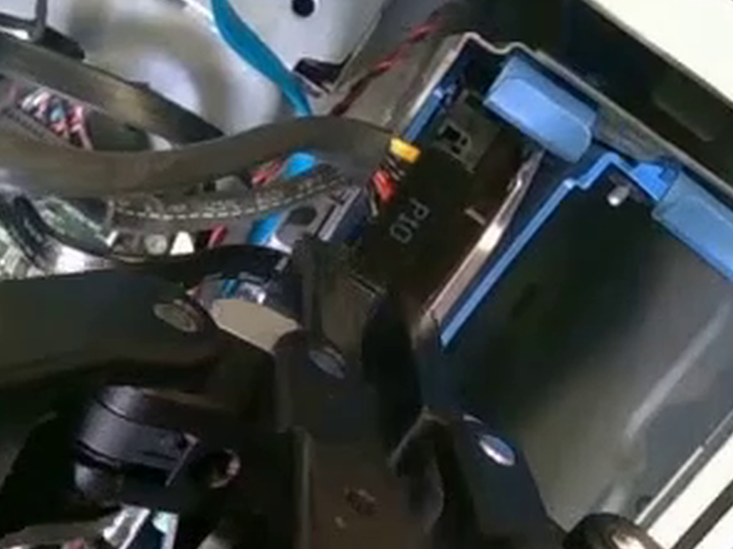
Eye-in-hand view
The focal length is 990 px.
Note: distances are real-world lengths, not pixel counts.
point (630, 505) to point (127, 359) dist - 10.5 cm
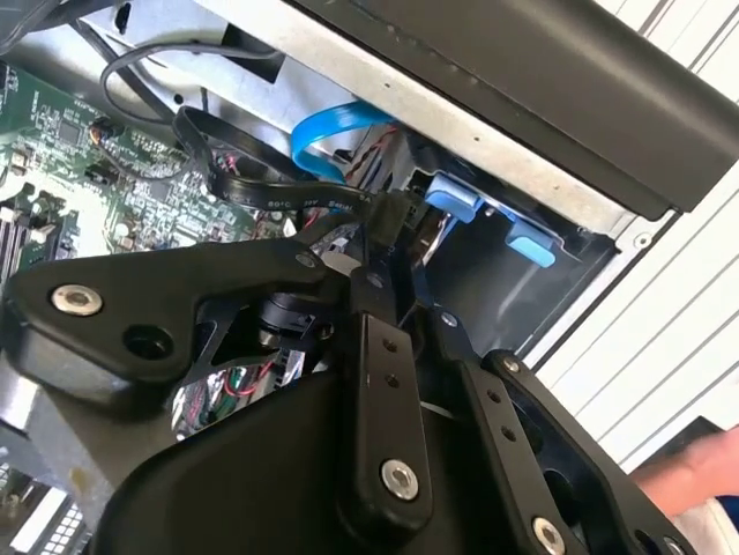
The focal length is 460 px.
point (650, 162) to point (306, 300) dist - 10.2 cm
